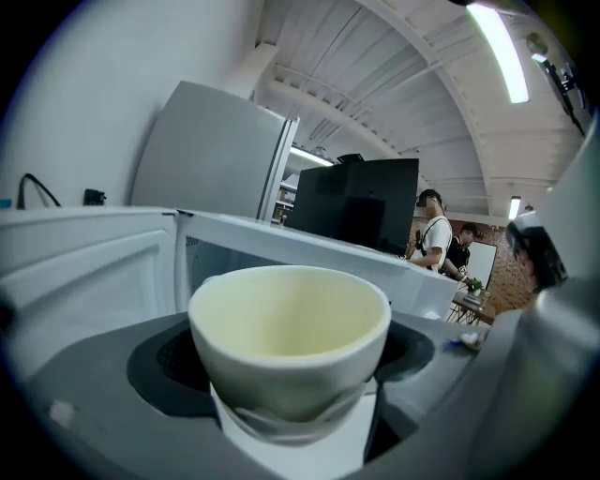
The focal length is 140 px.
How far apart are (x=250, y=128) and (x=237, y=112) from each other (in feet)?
0.286

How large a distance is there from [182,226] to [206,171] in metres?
0.388

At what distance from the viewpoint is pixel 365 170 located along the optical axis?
1060mm

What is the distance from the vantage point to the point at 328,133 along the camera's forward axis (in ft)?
7.921

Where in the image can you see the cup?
(292, 329)

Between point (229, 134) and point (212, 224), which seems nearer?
point (212, 224)

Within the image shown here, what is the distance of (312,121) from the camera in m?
2.169

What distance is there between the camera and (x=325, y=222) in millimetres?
1336

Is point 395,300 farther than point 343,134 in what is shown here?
No

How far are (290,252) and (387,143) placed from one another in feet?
10.320

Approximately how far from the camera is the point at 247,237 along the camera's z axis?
0.519 ft

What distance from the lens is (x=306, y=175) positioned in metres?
1.565

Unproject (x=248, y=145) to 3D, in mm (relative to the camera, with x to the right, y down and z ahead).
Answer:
(-203, -361, 472)

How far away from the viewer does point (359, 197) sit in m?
1.098

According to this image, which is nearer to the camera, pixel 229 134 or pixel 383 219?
pixel 229 134

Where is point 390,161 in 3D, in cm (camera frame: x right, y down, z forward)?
(68.7, -59.7, 90.8)

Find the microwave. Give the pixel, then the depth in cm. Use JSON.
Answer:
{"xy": [309, 247], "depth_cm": 15.9}

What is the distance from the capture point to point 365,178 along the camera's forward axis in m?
1.062

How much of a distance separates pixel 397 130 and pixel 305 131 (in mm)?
1770
